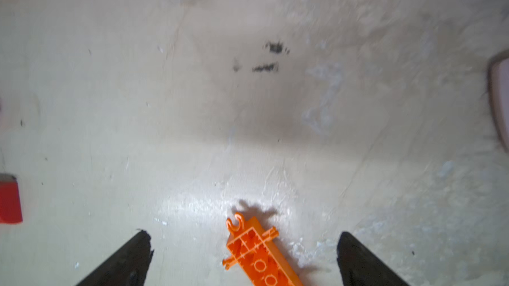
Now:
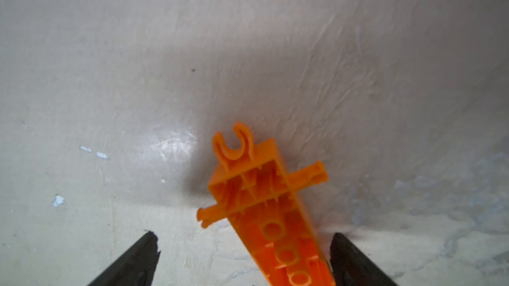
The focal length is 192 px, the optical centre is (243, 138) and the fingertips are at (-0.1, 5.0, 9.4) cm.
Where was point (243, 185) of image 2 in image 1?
[241, 243]
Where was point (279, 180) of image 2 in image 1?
[257, 238]
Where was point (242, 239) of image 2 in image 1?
[245, 273]
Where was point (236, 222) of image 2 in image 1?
[241, 263]
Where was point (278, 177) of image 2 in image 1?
[256, 236]
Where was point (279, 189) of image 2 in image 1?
[258, 243]
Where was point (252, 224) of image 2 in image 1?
[249, 263]
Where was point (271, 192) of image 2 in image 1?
[254, 244]
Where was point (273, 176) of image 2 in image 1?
[254, 236]
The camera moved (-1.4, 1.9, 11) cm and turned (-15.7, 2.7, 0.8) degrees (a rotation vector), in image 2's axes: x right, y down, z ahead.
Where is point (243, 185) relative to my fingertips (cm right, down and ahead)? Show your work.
In image 1: (241, 243)
Lens distortion: small
Without the rotation = (241, 243) rotated by (15.7, -2.7, -0.8) degrees = (234, 182)
Parallax in x = 234 - 243 = -9 px, too small to triangulate
Estimated depth: about 7.9 cm
Right of the camera = (x - centre x) * depth / focal length = (243 - 243) * 7.9 / 192 = 0.0 cm
Down from the camera = (y - centre y) * depth / focal length = (185 - 138) * 7.9 / 192 = 1.9 cm
From the fingertips = (right, down, depth) - fingertips = (0.0, 1.9, 7.9) - (-0.1, 5.0, 9.4) = (0.1, -3.1, -1.5) cm
Would closing now pinch that exact spot? no
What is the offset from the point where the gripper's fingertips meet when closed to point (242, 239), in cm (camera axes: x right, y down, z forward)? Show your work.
In image 1: (245, 273)
Lens distortion: small, but non-square pixels can throw off triangulation
Estimated depth: about 8.3 cm
Right of the camera: about -0.1 cm
Down from the camera: about 4.1 cm
From the fingertips = (right, down, depth) - fingertips = (-0.1, 4.1, 8.3) - (-0.1, 5.0, 9.4) = (0.0, -0.9, -1.1) cm
Would closing now pinch that exact spot? maybe
